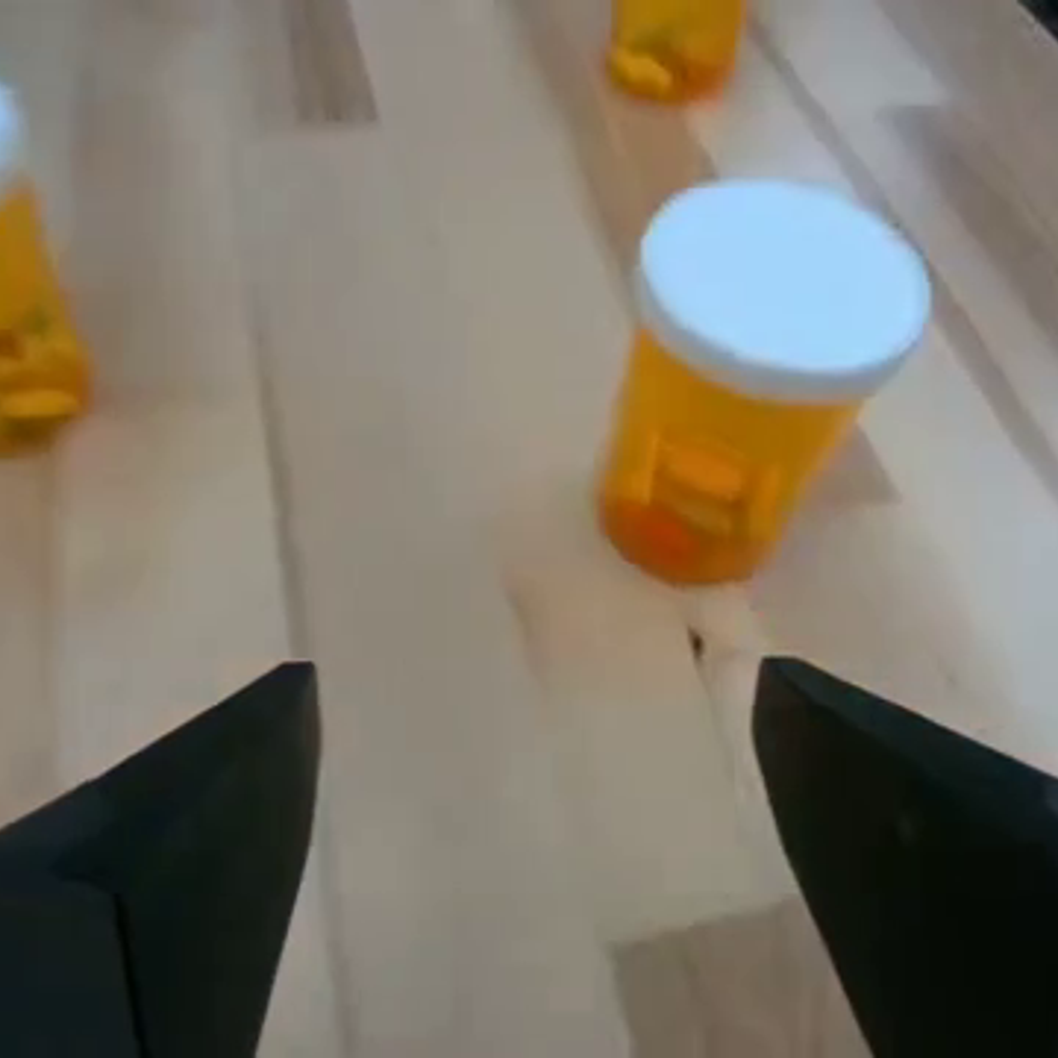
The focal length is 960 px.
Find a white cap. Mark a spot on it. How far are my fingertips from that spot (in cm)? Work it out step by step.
Where the fingertips would meet: pixel (548, 705), depth ≈ 11.0 cm
White cap: pixel (783, 283), depth ≈ 14.9 cm
Forward = object depth − fingertip depth = 14.9 − 11.0 = 3.9 cm
Right of the fingertips ≈ 4.1 cm
Down from the fingertips ≈ -5.9 cm
Distance = √(forward² + right² + down²) = √(3.9² + 4.1² + (-5.9)²) = 8.2 cm
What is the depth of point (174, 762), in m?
0.079
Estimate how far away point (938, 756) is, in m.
0.077
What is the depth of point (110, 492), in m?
0.202
